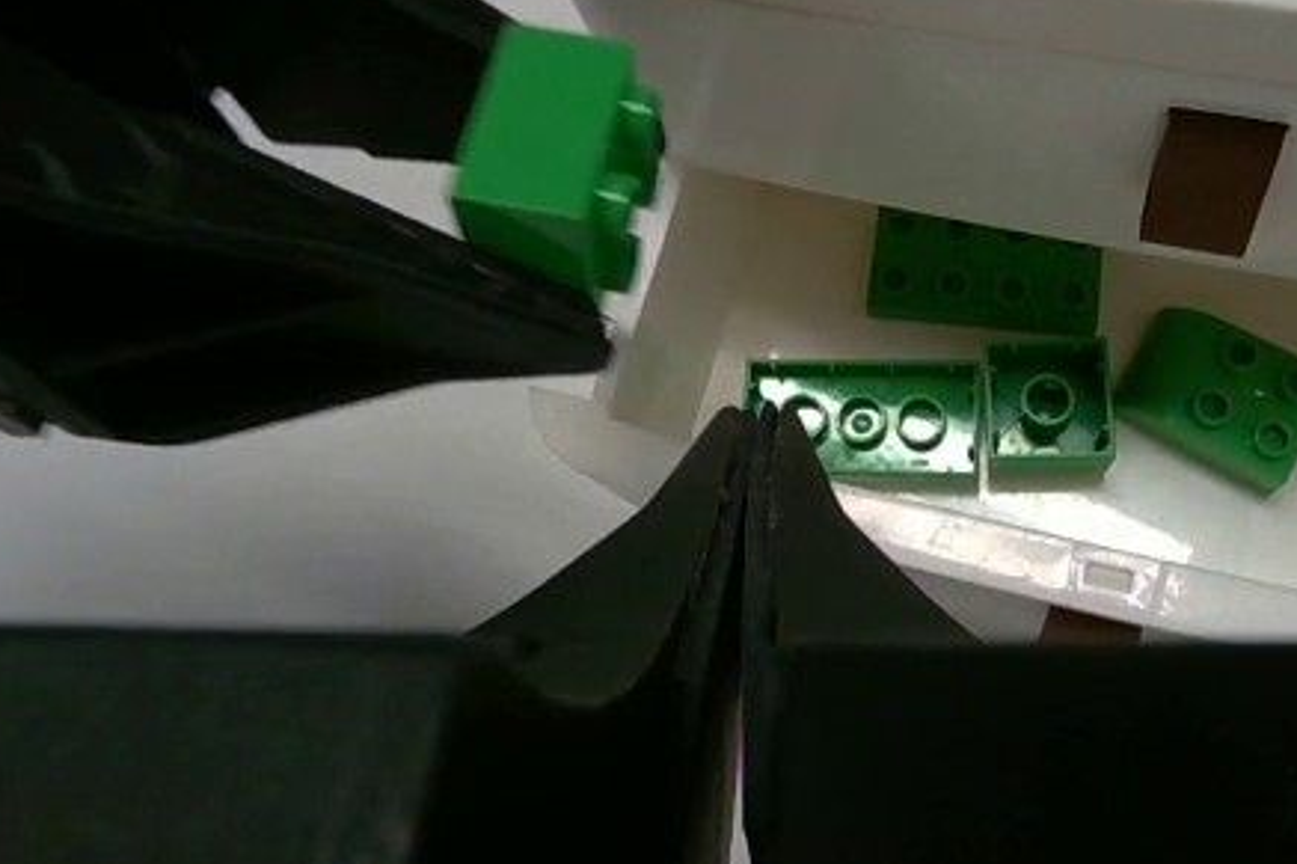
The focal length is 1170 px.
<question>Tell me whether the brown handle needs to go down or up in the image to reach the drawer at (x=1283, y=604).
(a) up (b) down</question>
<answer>(b) down</answer>
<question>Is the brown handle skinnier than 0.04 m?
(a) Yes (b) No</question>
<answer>(a) Yes</answer>
